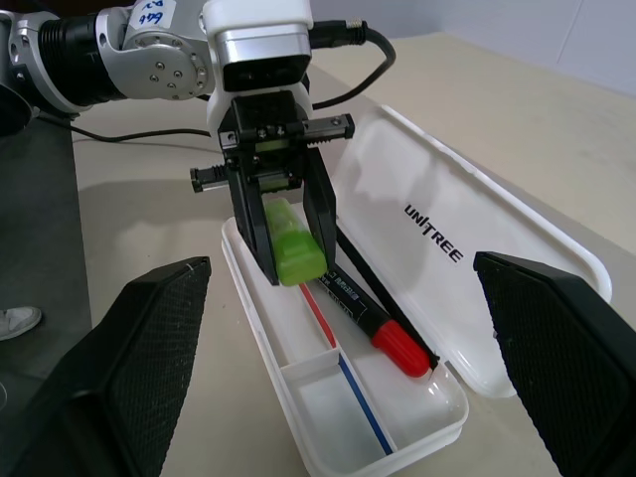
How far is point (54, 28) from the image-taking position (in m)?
0.246

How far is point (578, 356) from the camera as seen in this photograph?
0.064 metres

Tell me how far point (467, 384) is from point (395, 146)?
0.503 feet

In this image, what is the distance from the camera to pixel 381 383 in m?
0.219

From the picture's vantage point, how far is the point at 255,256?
0.198 m

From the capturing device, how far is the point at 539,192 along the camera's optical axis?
394 millimetres

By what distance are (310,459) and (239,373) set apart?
6.5 centimetres

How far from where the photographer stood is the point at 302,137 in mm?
208

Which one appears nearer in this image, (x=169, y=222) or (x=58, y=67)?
(x=58, y=67)

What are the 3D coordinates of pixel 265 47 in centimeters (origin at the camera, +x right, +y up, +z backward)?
(-2.0, 7.8, -16.0)

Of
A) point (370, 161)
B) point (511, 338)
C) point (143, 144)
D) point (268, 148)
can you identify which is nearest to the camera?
point (511, 338)

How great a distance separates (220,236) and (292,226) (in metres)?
0.127

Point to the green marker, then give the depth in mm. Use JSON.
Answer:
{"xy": [292, 248], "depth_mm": 195}

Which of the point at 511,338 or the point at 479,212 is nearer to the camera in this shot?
the point at 511,338

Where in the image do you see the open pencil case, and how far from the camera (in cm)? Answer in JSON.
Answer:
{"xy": [397, 438], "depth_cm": 19.7}

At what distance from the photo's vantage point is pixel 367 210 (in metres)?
0.282

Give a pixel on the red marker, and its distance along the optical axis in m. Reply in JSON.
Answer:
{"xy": [383, 334], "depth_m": 0.224}

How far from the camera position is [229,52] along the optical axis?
6.23 inches

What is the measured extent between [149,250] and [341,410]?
0.627 feet

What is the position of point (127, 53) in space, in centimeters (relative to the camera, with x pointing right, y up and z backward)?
(-11.7, 11.6, -24.3)
